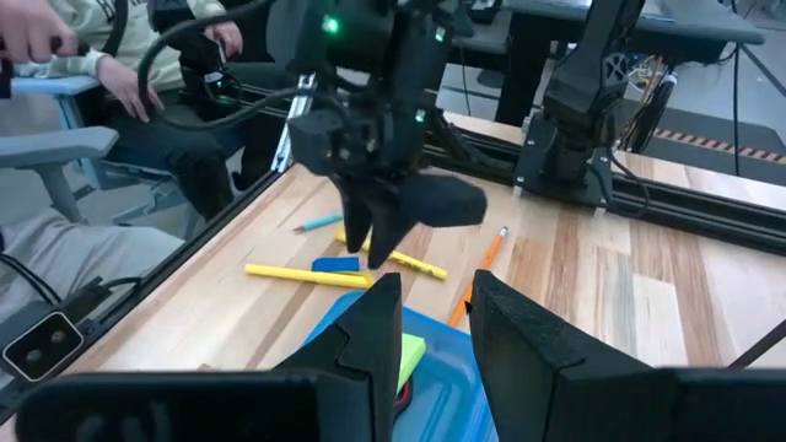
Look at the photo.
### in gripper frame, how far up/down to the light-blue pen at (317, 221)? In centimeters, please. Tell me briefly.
It's 11.4 cm down in the gripper's frame.

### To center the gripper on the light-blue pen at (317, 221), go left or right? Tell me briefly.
Left, I think.

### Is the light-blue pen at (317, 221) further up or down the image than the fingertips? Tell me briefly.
The light-blue pen at (317, 221) is further up in the image.

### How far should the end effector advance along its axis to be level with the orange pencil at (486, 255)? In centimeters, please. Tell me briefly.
I'd say 32.6 cm.

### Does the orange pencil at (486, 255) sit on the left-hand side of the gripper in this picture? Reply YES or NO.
NO.

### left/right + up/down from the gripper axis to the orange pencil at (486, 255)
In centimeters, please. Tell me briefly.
You'd move 9.3 cm right and 14.4 cm down.

